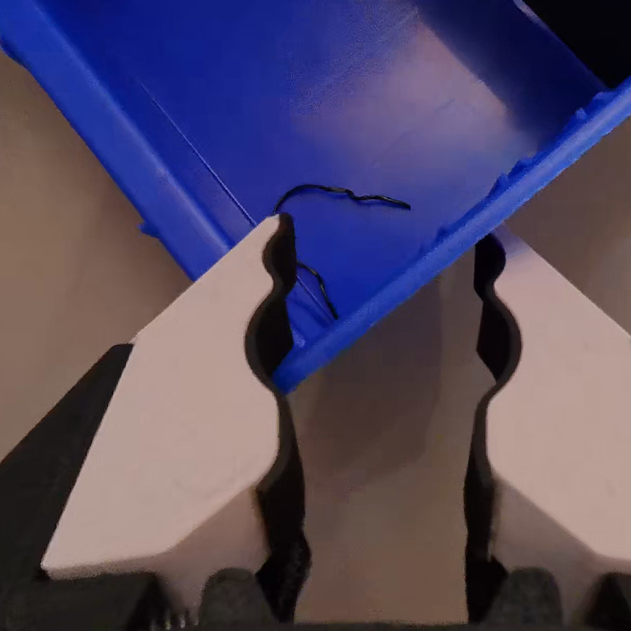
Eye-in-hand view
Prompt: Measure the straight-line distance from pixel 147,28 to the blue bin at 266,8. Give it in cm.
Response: Best guess: 4.7 centimeters.

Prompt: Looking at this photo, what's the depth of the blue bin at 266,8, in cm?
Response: It's roughly 21.3 centimeters from the lens.

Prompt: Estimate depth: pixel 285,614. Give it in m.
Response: That's 0.201 meters.

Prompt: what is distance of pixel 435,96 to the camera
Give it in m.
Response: Around 0.198 meters.

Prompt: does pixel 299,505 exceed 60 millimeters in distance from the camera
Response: yes

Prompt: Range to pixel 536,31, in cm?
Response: It's about 19.1 centimeters away.

